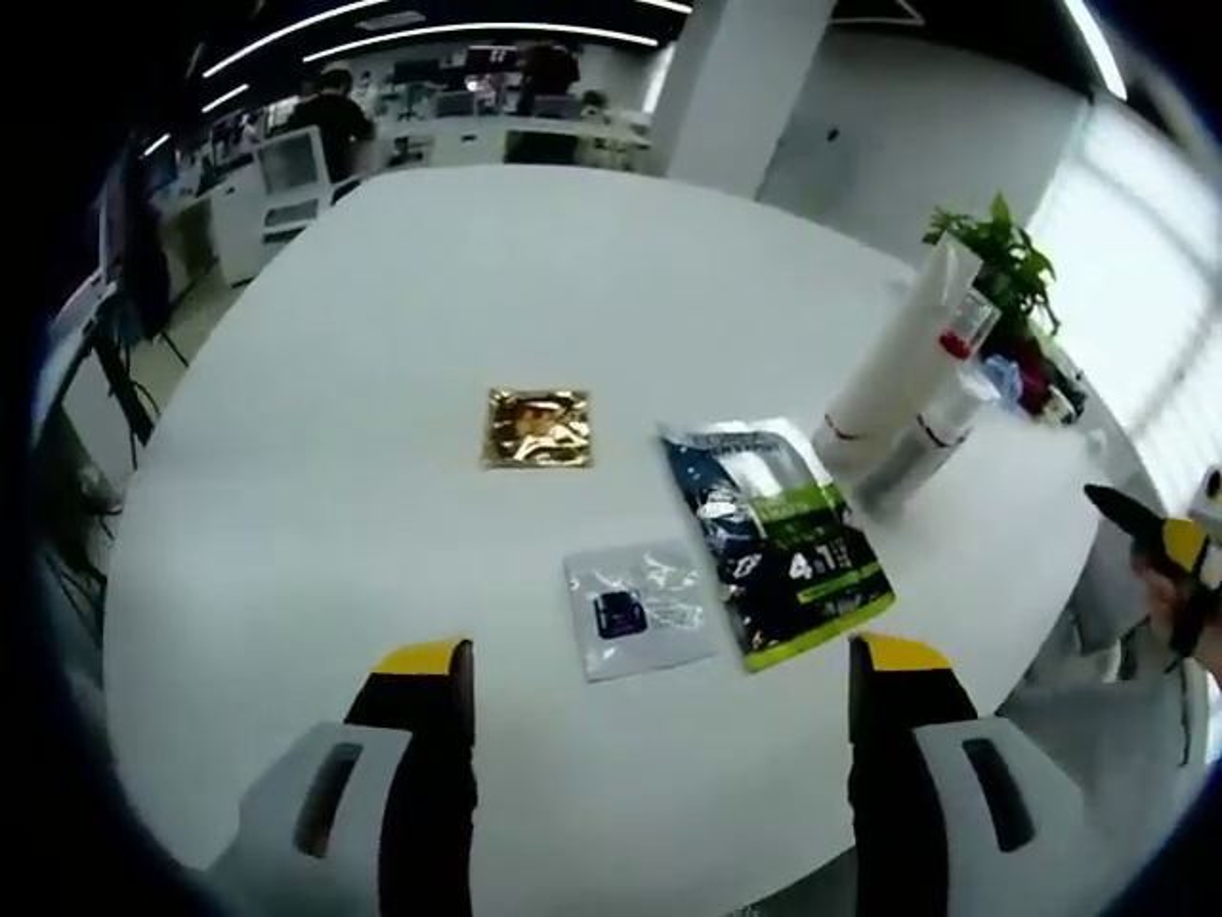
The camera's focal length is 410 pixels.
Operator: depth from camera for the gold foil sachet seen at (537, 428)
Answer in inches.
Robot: 9 inches
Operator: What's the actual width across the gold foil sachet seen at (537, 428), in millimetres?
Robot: 64 millimetres
